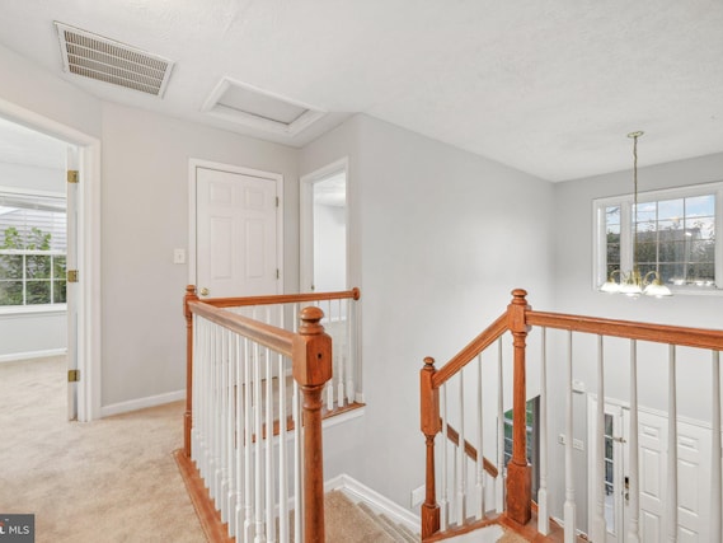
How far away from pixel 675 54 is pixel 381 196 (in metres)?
2.02

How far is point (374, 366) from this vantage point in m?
2.83

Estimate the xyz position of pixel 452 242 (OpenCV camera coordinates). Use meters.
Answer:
(0.96, -0.31, 3.61)

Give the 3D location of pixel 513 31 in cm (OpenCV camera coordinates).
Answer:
(84, -132, 189)

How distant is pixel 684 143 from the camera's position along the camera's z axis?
11.7 feet

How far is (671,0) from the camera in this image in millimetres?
1688

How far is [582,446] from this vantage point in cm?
481

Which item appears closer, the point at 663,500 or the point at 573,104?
the point at 573,104

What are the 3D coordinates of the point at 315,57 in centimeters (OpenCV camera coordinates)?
(-28, -131, 208)

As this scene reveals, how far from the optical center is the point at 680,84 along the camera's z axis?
7.95ft

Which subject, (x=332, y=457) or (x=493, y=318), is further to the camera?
(x=493, y=318)

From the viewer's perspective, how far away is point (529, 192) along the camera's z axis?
4720 millimetres

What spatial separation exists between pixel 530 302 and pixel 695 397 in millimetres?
1950

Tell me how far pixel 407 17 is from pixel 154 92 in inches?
73.8

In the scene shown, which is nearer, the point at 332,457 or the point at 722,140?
the point at 332,457

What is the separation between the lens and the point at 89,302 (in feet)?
8.06

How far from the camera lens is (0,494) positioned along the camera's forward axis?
5.50ft

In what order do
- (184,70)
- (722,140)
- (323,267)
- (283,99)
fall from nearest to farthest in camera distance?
(184,70)
(283,99)
(722,140)
(323,267)

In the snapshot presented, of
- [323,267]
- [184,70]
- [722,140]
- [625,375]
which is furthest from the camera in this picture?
[323,267]

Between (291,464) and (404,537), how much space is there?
811mm

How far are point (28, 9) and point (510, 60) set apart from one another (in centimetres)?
265

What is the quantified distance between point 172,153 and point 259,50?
134 cm

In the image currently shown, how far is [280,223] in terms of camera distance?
134 inches
